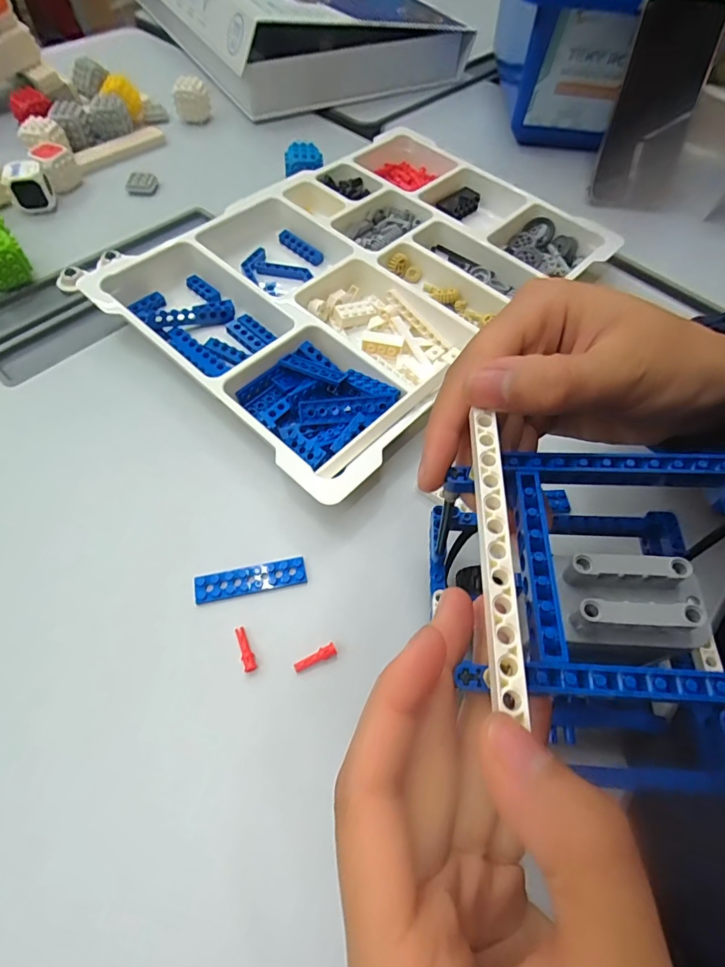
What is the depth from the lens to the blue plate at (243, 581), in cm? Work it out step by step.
Edges: (194, 592), (305, 569)
Actual size across the view ≈ 6.7 cm
Size in pixels = √((305 - 194)² + (592 - 569)²) = 113 px
Focal length ≈ 470 px
Depth = focal length · actual size / size in pixels = 470 · 6.7 / 113 = 27.9 cm
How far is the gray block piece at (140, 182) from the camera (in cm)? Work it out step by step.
Edges: (125, 184), (159, 184)
Actual size across the view ≈ 3.3 cm
Size in pixels = 159 - 125 = 34 px
Depth = focal length · actual size / size in pixels = 470 · 3.3 / 34 = 45.6 cm
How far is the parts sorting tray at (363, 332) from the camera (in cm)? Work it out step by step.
Edges: (295, 484), (586, 218)
Actual size across the view ≈ 32.6 cm
Size in pixels = √((586 - 295)² + (484 - 218)²) = 394 px
Depth = focal length · actual size / size in pixels = 470 · 32.6 / 394 = 38.9 cm
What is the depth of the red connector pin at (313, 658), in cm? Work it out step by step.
Edges: (293, 668), (336, 648)
Actual size across the view ≈ 2.6 cm
Size in pixels = √((336 - 293)² + (668 - 648)²) = 47 px
Depth = focal length · actual size / size in pixels = 470 · 2.6 / 47 = 26.0 cm
